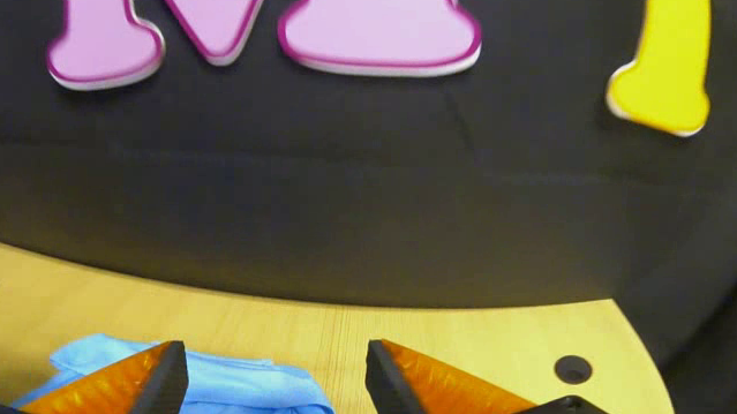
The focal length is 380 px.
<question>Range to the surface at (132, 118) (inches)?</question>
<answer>10.1 in</answer>
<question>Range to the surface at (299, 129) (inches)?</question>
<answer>11.0 in</answer>
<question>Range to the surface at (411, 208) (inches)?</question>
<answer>13.4 in</answer>
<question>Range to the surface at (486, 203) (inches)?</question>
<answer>13.3 in</answer>
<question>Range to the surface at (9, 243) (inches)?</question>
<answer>17.1 in</answer>
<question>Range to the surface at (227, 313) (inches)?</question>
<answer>16.9 in</answer>
